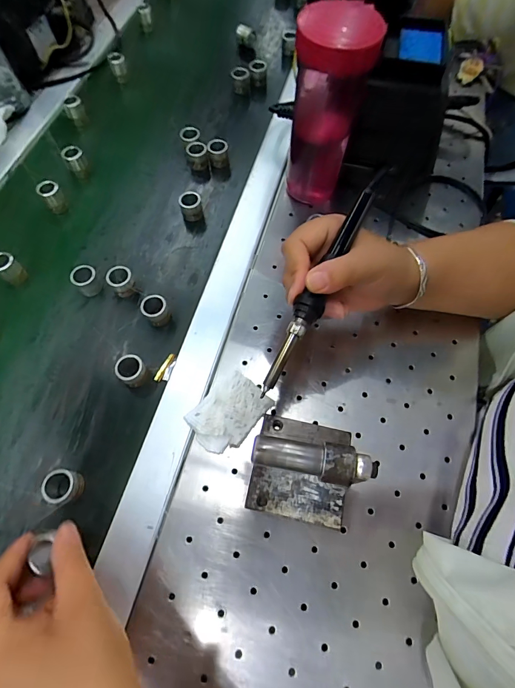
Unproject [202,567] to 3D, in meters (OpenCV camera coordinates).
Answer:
(-0.043, 0.175, 0.284)

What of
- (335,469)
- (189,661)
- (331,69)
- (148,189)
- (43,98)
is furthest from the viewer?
(43,98)

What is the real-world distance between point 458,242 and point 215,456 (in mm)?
286

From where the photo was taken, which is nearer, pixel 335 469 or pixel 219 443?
pixel 335 469

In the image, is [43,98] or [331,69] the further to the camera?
[43,98]

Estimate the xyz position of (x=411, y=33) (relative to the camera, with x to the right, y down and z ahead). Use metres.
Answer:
(0.168, -0.338, 0.395)

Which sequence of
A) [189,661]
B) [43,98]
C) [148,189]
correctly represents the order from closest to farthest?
[189,661], [148,189], [43,98]

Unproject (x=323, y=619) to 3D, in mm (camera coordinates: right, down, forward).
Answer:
(50, 207, 273)

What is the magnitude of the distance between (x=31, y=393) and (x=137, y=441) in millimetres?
117

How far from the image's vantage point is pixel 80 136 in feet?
1.706

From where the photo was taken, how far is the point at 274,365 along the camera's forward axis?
25.4 centimetres

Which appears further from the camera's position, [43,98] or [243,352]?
[43,98]

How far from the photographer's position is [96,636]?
0.677 feet

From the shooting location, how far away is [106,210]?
458 mm

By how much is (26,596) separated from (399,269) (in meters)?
0.355

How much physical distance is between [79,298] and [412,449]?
366 mm

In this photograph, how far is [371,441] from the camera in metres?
0.327

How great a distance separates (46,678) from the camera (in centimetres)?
18.3

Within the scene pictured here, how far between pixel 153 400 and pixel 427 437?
0.838ft

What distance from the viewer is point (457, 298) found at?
0.337 metres

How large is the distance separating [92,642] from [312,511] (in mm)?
166

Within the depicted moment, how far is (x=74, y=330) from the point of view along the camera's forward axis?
14.77 inches

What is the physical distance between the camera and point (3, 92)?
0.529 meters
